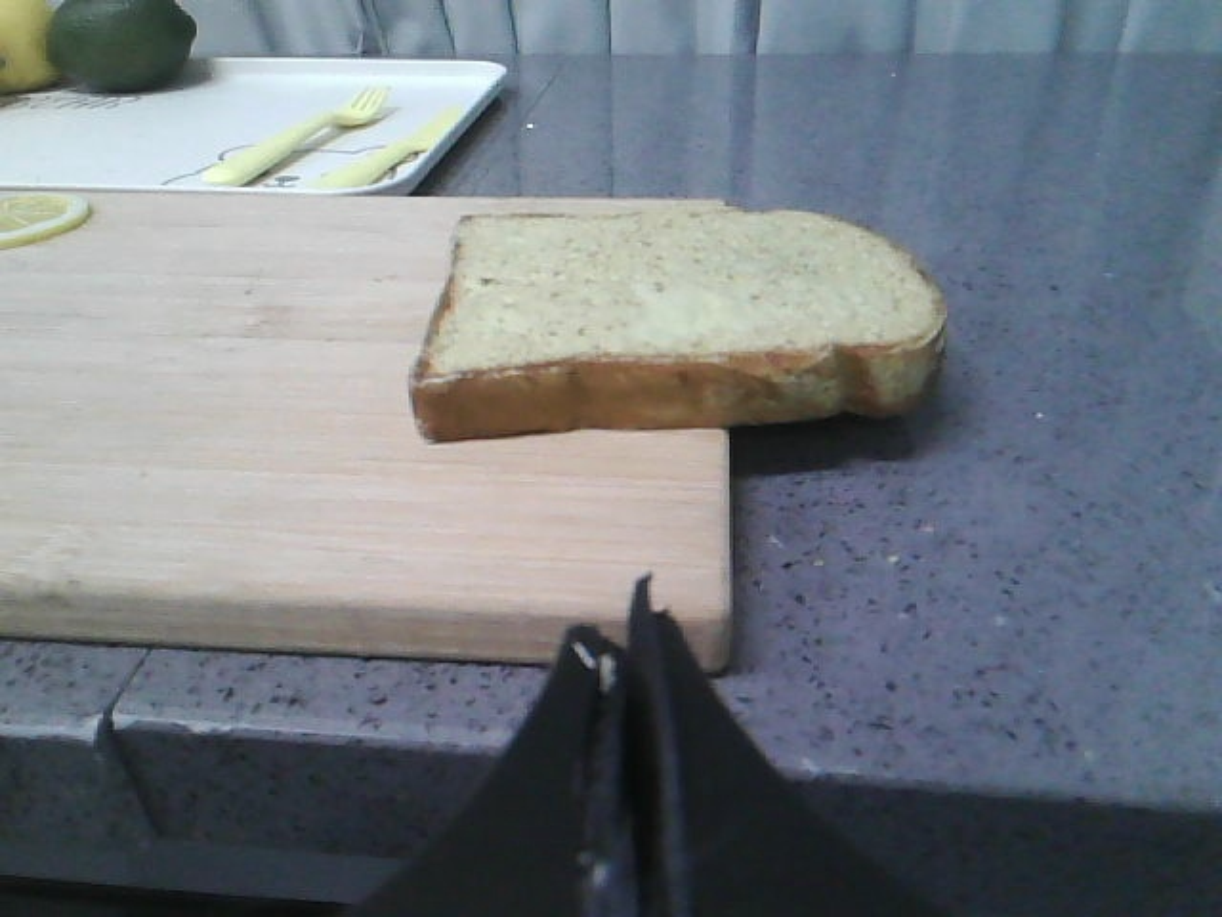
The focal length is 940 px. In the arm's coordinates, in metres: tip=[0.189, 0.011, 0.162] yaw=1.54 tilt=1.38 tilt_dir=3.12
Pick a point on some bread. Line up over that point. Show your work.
Bread: at (678, 316)
Where the gripper would land: below the image
Error right in the image ≈ 0.014 m
Error up in the image ≈ 0.154 m
Image right, in the arm's axes = (cos(yaw), sin(yaw)) = (cos(1.54), sin(1.54)) = (0.031, 1.000)
Image up, in the arm's axes = (-sin(yaw), cos(yaw)) = (-1.000, 0.031)
Move = error right × image right + error up × image up = 0.014 × (0.031, 1.000) + 0.154 × (-1.000, 0.031) = (-0.154, 0.019) m
New position = tip + move = (0.189, 0.011) + (-0.154, 0.019) = (0.035, 0.030) m
Length of the move = √((-0.154)² + 0.019²) = 0.155 m
Lined up before moving (within 0.02 m)? 0.155 ≥ 0.02, so no
